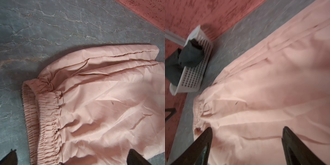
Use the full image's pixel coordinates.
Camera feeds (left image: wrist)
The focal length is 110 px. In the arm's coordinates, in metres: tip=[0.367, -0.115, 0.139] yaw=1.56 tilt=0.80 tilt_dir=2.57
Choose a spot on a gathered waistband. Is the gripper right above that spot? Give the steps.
Gathered waistband: pixel (43, 131)
Going straight down, the gripper lands at: (44, 139)
Error right in the image ≈ -0.002 m
Error up in the image ≈ 0.011 m
Image right, in the arm's axes = (cos(yaw), sin(yaw)) = (cos(1.56), sin(1.56)) = (0.011, 1.000)
Image up, in the arm's axes = (-sin(yaw), cos(yaw)) = (-1.000, 0.011)
Move = error right × image right + error up × image up = -0.002 × (0.011, 1.000) + 0.011 × (-1.000, 0.011) = (-0.011, -0.002) m
Goal = tip + move = (0.367, -0.115) + (-0.011, -0.002) = (0.356, -0.117) m
Length of the move = √((-0.011)² + (-0.002)²) = 0.011 m
Lined up (within 0.02 m)? 0.011 < 0.02, so yes
